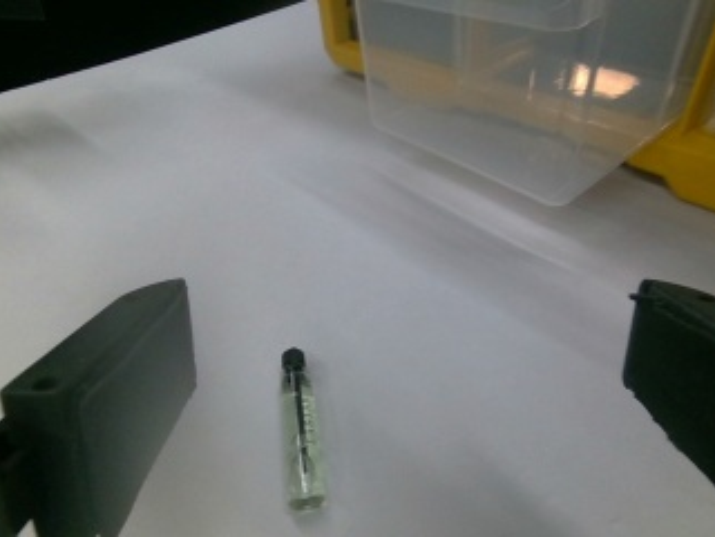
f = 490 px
In three-dimensional space, how far apart are the spot at pixel <488, 305> and the spot at pixel <613, 406>?
A. 89 millimetres
B. 54 millimetres
B.
How far off is the spot at pixel <575, 119> from the spot at pixel <389, 497>?
A. 132 millimetres
B. 245 millimetres
A.
From the camera's viewpoint, is the spot at pixel <488, 305> closer in than the spot at pixel <389, 497>?
A. No
B. Yes
A.
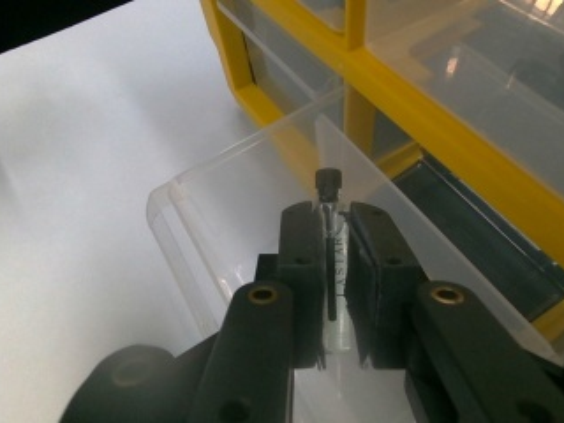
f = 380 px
In three-dimensional space, how far apart are the spot at pixel <185, 210> and the spot at pixel <103, 185>?
A. 113 millimetres
B. 173 millimetres
B.
How far off is the spot at pixel <252, 267> from the spot at pixel <113, 344>?
A. 368 millimetres
B. 181 millimetres
C. 749 millimetres
D. 89 millimetres
D.
From the camera's viewpoint, is the spot at pixel <541, 171> closer in than the spot at pixel <185, 210>?
A. No
B. Yes
B.
